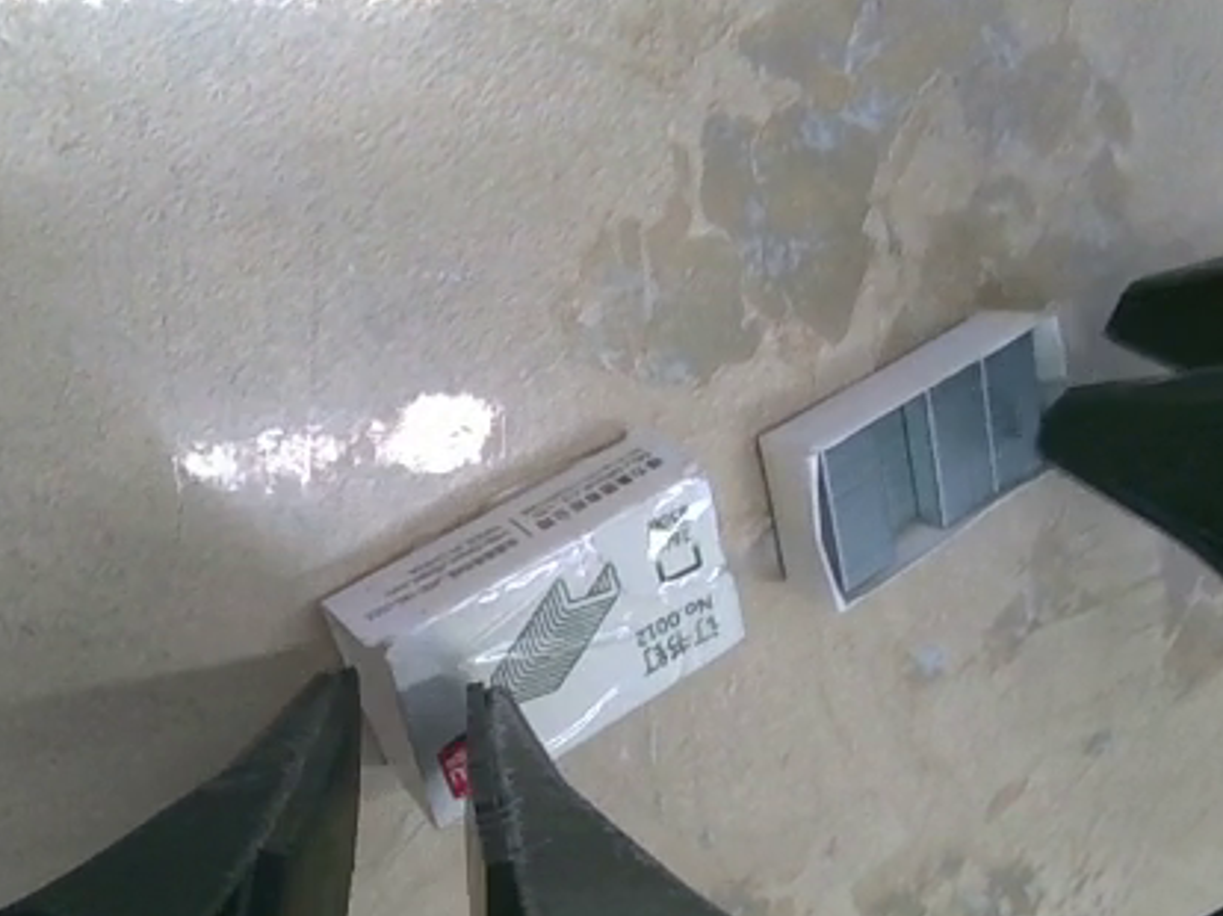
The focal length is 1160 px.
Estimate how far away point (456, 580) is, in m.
0.151
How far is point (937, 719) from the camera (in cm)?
22.7
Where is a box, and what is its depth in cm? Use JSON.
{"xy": [589, 592], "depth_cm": 15.6}
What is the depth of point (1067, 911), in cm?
27.0
